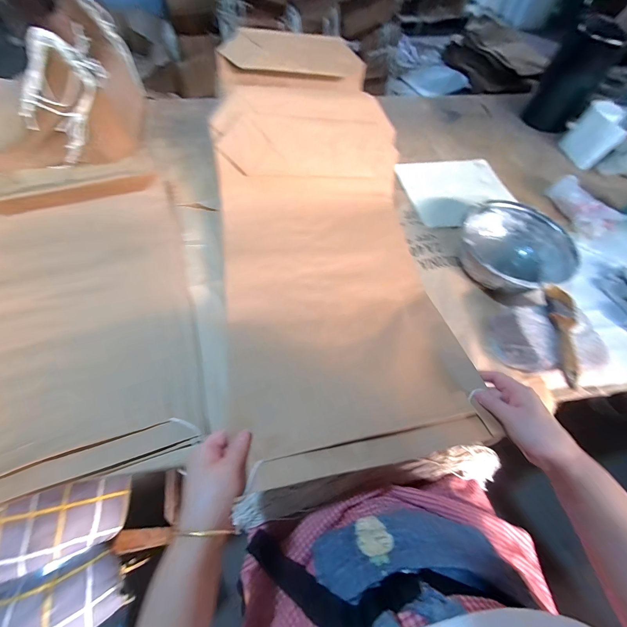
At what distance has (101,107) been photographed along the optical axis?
1.956 feet

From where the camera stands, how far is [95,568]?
46.7cm

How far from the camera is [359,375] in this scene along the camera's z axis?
40.1cm

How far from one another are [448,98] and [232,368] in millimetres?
1132

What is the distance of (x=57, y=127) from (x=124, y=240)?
324 millimetres

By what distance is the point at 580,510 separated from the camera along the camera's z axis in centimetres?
29.1

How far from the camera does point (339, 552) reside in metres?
0.331

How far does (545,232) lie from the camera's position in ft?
1.863

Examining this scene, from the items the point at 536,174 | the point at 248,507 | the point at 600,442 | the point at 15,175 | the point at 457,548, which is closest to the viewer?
the point at 457,548

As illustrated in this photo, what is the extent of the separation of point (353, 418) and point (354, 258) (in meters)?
0.298

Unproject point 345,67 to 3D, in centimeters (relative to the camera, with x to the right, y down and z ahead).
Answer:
(8.2, -64.1, 69.8)

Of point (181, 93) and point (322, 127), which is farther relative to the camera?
point (181, 93)

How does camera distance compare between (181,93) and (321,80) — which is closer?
(321,80)

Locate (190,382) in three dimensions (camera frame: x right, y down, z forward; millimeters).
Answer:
(-192, 108, 416)

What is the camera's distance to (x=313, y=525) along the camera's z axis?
40.0 cm

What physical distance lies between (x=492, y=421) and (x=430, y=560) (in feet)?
0.582

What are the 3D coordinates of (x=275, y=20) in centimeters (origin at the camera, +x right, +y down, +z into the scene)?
(-23.5, -182.3, 166.4)

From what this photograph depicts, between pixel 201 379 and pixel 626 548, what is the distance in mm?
527

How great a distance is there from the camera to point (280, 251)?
49.1 cm

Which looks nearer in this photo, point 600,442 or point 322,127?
point 322,127

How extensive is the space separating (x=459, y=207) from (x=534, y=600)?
634 millimetres

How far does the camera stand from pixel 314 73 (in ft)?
2.220

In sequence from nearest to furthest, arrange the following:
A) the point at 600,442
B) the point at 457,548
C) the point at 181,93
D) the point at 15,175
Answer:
the point at 457,548 → the point at 15,175 → the point at 600,442 → the point at 181,93
